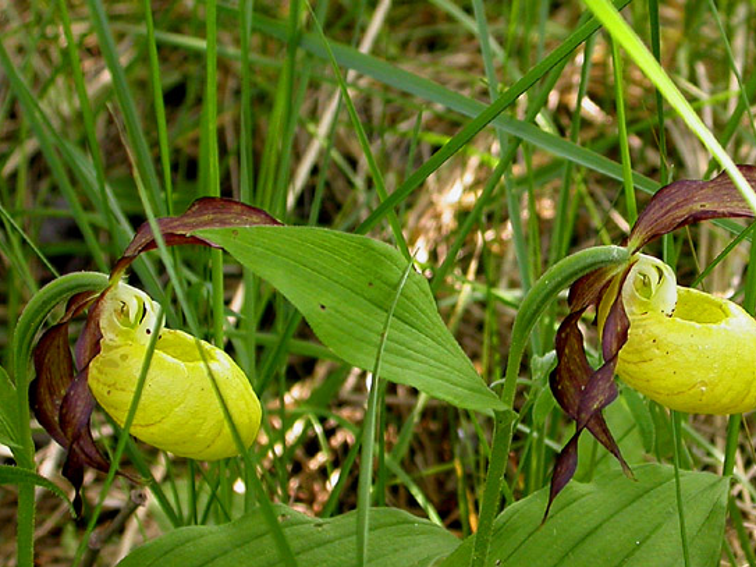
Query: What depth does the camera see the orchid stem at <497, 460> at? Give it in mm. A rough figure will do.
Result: 293
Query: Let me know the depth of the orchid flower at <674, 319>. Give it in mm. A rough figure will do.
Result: 305
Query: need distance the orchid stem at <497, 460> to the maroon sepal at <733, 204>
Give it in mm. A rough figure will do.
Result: 65
